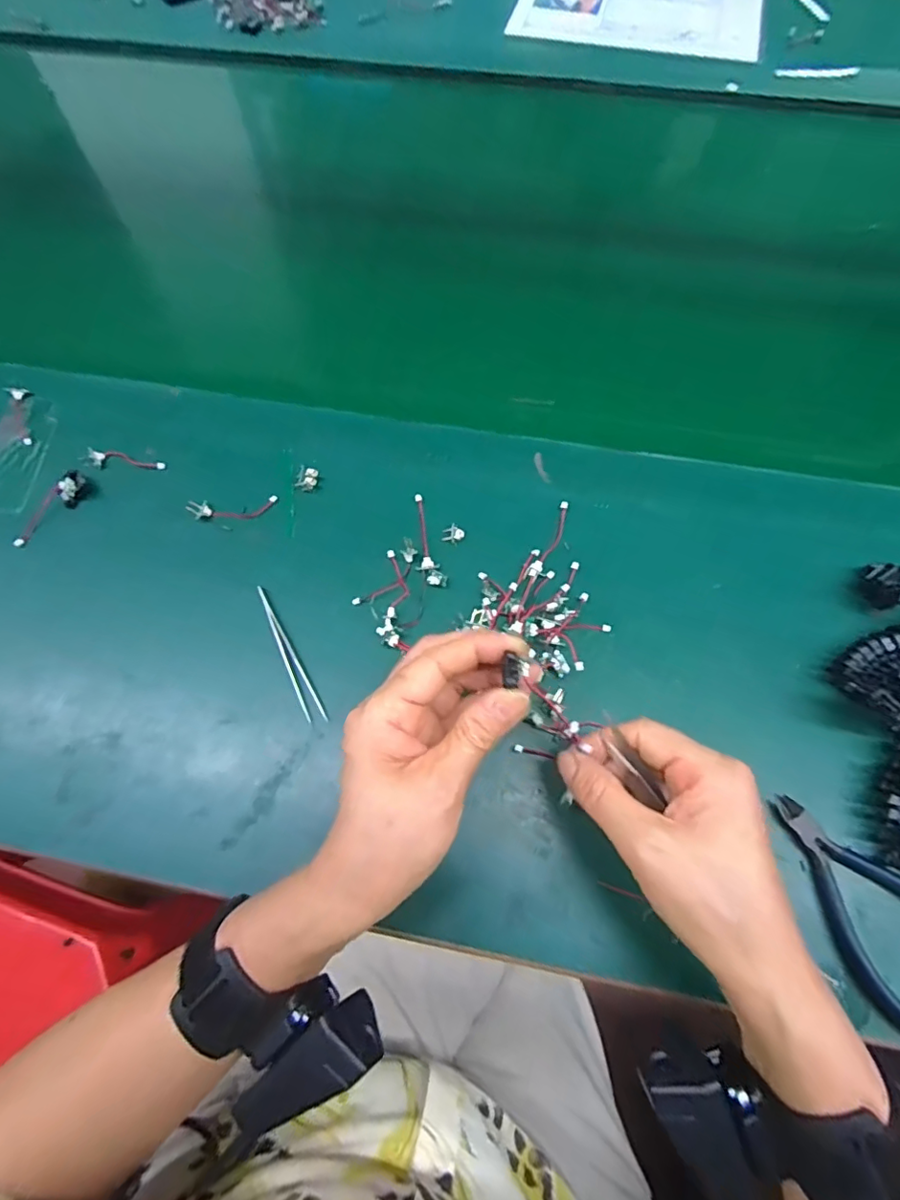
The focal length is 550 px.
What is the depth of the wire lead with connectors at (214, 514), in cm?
39.3
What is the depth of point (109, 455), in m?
0.405
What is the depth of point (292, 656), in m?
0.354
